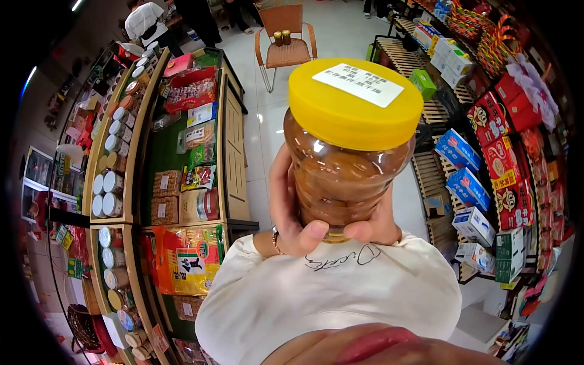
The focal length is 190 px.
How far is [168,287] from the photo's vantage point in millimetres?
737

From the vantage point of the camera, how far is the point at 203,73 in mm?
1108

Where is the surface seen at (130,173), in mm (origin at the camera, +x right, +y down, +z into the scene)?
(-744, -43, 588)

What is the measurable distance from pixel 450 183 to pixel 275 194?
4.475 ft

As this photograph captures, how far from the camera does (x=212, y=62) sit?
1.284 meters

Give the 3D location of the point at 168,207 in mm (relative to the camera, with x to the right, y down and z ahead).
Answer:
(-745, 139, 890)

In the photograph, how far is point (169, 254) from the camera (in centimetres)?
77.6

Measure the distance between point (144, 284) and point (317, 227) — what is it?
0.892 m

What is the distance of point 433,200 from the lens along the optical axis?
1222 mm

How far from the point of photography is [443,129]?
1.132 meters

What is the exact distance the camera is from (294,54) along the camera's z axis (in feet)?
4.720

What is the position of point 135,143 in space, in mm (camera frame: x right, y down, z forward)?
(-762, -190, 623)

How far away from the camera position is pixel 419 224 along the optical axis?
4.763ft

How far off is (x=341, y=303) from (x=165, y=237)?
3.253 feet

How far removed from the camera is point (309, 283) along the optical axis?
0.242m
